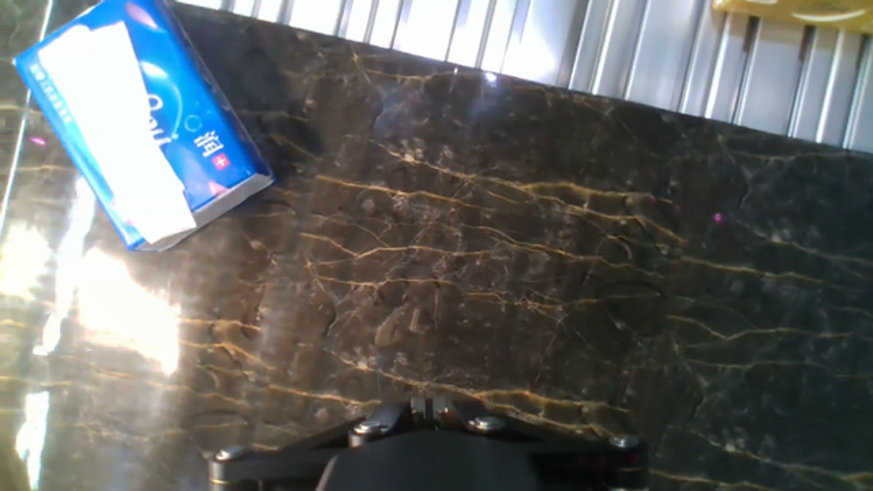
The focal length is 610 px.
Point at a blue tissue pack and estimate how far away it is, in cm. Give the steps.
Location: (137, 123)
Opposite edges: (74, 163), (211, 77)
Size in the image = sqrt((211 - 74)**2 + (163 - 77)**2) = 162 px
Real size ~ 9.7 cm
Depth = focal length * real size / size in the image = 610 * 9.7 / 162 = 36.5 cm
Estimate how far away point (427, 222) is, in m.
0.42
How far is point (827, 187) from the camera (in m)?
0.43
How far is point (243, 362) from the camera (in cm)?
41.9
